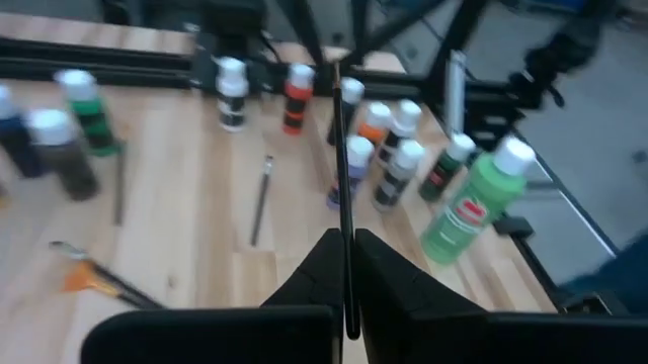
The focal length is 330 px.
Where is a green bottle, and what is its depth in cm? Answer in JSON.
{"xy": [496, 181], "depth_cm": 29.8}
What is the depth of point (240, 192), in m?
0.402
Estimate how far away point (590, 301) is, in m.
0.344
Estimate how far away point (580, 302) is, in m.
0.354
